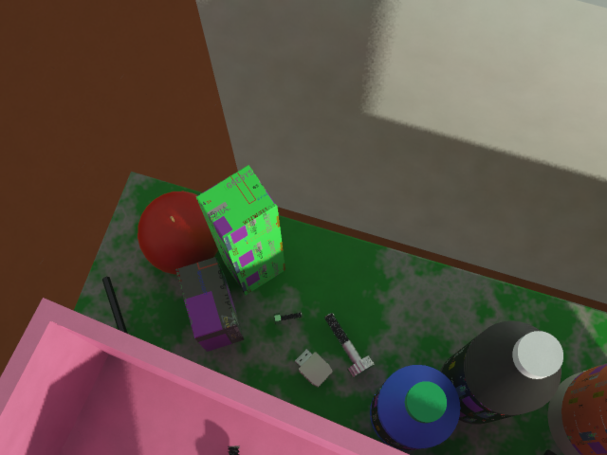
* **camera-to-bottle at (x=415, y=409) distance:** 56.1 centimetres
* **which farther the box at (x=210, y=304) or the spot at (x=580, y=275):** the spot at (x=580, y=275)
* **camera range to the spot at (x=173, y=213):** 67.4 centimetres
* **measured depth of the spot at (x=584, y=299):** 138.2 centimetres
